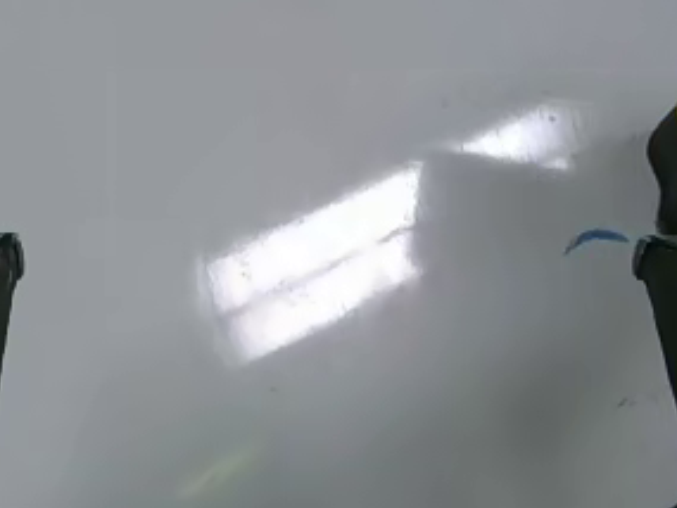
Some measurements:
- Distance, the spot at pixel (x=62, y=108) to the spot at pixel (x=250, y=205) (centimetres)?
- 4.1 centimetres
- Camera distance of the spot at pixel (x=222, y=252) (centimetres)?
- 18.1 centimetres
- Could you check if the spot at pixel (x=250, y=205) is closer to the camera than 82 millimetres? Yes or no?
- no
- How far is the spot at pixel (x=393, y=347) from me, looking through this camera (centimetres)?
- 18.6 centimetres
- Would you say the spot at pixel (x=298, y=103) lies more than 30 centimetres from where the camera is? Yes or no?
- no
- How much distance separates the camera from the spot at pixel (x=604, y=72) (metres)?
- 0.220 metres
